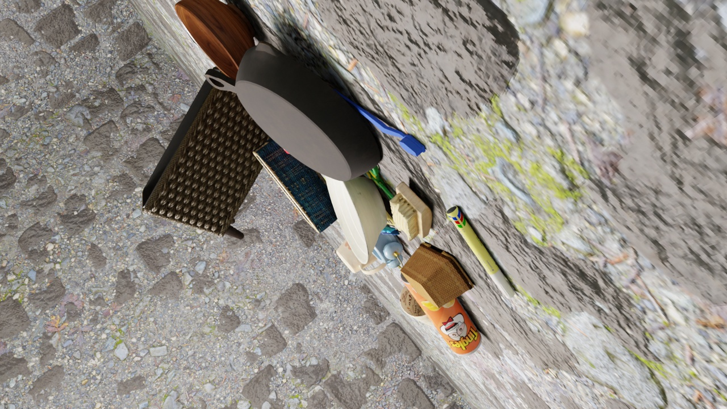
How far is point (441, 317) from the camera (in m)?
0.899
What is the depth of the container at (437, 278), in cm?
79.4
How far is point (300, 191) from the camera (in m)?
0.969
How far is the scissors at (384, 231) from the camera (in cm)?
95.8
